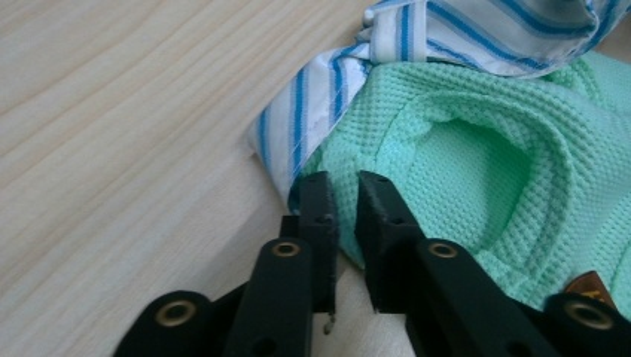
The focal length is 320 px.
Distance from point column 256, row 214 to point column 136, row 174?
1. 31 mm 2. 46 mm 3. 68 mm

2

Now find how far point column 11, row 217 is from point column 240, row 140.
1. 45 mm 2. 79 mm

2

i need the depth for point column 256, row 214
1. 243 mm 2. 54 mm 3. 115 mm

3

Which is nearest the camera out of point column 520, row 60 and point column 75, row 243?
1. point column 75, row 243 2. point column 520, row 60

1

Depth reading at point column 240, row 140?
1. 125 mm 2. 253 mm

1

